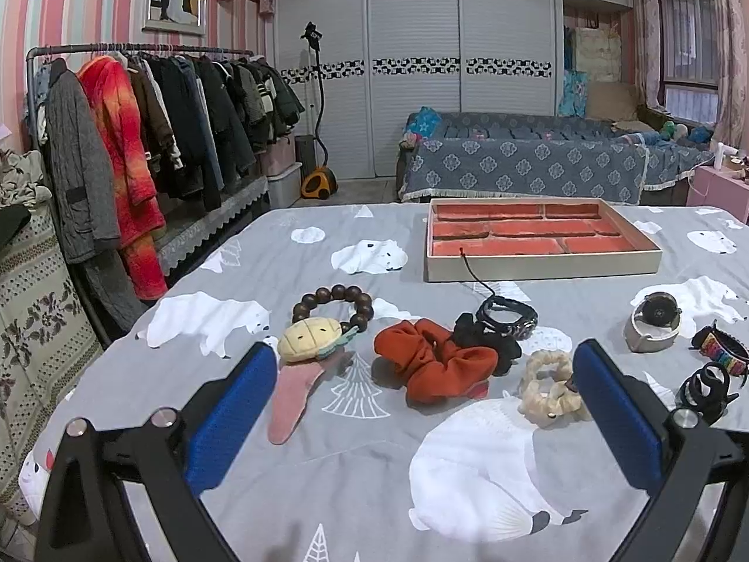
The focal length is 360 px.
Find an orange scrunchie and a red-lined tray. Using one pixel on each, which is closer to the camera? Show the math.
Orange scrunchie: pixel (433, 368), depth ≈ 26.8 cm
Red-lined tray: pixel (511, 239), depth ≈ 56.8 cm
Compare the depths: 26.8 < 56.8
Closer: orange scrunchie
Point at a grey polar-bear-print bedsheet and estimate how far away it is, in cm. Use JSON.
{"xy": [384, 506], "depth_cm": 18.5}
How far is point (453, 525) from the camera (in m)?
0.17
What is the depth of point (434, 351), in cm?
31.1
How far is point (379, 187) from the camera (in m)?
3.55
